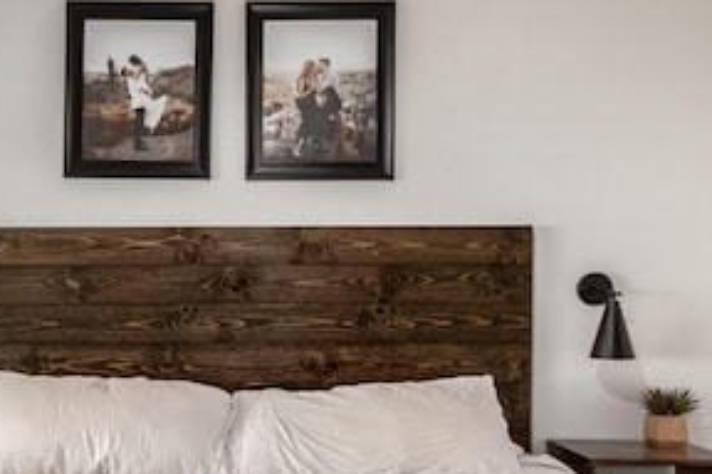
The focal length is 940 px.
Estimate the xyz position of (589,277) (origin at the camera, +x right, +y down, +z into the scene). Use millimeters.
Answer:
(770, 146, 3294)

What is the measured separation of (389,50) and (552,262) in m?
0.90

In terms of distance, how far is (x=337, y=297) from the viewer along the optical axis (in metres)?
3.18

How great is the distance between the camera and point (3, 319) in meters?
3.05

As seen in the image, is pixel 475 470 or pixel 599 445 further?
pixel 599 445

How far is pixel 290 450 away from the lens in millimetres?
2622

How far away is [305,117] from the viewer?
3242 mm

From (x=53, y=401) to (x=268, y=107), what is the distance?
1.24 meters

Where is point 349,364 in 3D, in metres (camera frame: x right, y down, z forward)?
(-0.02, 0.43, 3.16)

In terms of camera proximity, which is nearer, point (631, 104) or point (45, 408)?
point (45, 408)

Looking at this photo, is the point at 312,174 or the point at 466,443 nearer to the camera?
the point at 466,443

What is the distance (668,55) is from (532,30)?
1.50 feet

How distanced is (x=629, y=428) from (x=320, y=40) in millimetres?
1684

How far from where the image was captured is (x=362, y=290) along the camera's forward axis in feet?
10.5

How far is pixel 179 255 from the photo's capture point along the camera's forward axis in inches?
124

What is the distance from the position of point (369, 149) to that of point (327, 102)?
214mm

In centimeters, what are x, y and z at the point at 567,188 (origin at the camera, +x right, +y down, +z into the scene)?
(70, -15, 332)

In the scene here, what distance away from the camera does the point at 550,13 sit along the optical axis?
3.38 meters

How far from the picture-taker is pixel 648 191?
11.0 ft

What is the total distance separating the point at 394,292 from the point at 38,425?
1262 millimetres

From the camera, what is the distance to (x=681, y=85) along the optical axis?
3.39 meters
